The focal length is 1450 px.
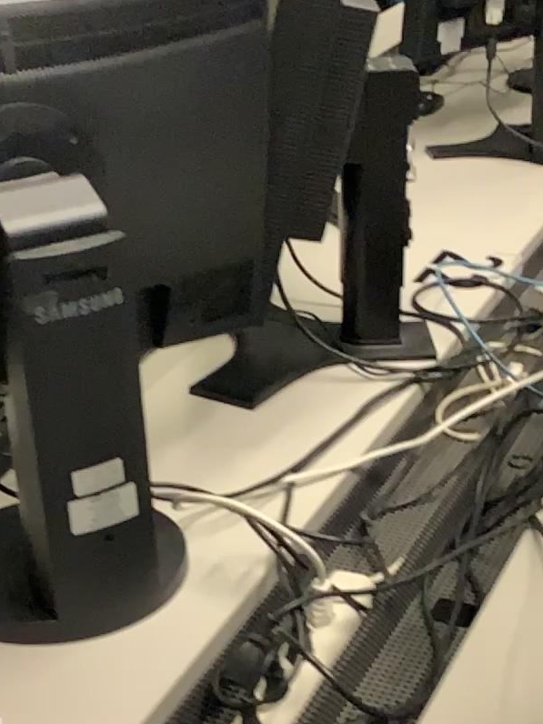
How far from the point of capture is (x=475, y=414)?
5.76 ft

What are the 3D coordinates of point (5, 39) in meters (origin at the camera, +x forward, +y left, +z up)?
(1.18, 0.22, 0.26)

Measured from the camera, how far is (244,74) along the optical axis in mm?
1319

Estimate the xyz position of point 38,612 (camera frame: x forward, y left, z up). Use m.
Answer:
(1.25, 0.20, -0.22)

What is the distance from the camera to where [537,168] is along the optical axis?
99.1 inches

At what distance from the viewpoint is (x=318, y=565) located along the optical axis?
140 cm

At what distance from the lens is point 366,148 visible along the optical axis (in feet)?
5.09

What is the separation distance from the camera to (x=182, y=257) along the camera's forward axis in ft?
4.43

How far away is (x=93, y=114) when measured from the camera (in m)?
1.23

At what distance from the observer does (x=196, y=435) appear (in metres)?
1.59

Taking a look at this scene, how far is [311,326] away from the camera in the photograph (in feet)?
6.16
